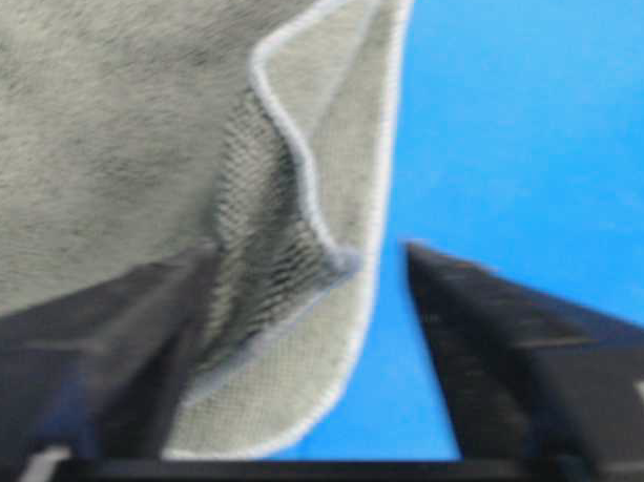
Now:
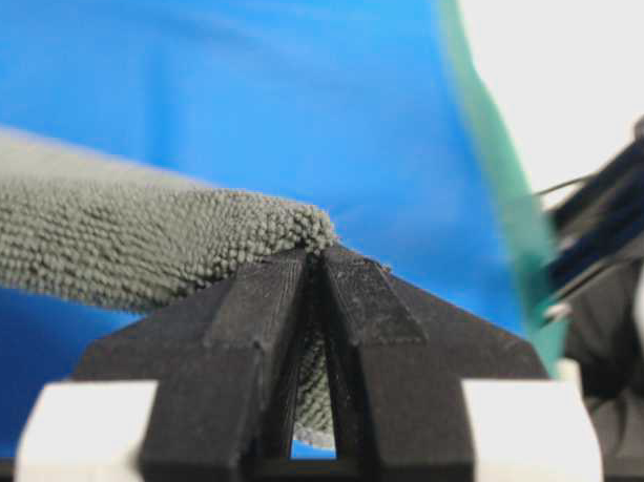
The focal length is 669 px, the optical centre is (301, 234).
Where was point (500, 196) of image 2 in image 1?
out of view
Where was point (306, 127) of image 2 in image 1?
out of view
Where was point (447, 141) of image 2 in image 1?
out of view
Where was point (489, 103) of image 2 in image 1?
out of view
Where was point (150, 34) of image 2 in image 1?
out of view
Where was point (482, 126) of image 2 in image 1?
out of view
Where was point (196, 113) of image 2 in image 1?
out of view
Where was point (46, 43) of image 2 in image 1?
out of view
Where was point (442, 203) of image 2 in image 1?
out of view
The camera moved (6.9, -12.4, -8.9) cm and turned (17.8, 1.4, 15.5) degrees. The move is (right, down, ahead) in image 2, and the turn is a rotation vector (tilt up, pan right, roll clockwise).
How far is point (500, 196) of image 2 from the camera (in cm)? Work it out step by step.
Same point in image 1: out of view, so can't triangulate
Depth by eye ≈ 49.8 cm
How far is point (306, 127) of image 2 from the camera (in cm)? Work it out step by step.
Same point in image 1: out of view, so can't triangulate
Depth by eye ≈ 48.3 cm
